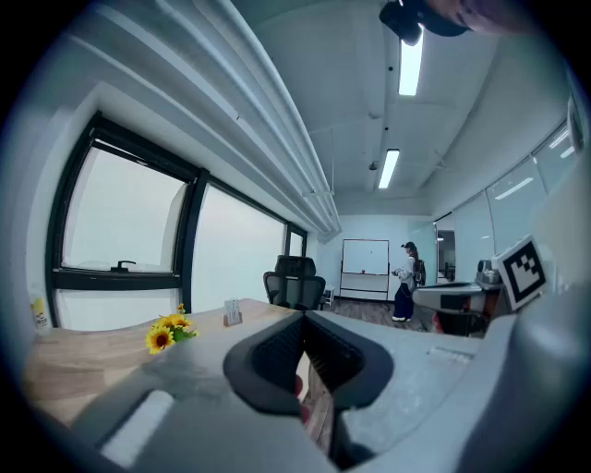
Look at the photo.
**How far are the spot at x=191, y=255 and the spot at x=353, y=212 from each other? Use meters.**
3.80

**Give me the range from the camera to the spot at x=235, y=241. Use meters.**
1.43

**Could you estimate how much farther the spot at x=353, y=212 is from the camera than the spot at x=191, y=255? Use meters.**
2.87

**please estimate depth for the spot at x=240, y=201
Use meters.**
1.47

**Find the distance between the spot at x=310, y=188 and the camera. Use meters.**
1.68

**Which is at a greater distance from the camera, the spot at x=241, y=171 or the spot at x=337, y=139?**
spot at x=337, y=139

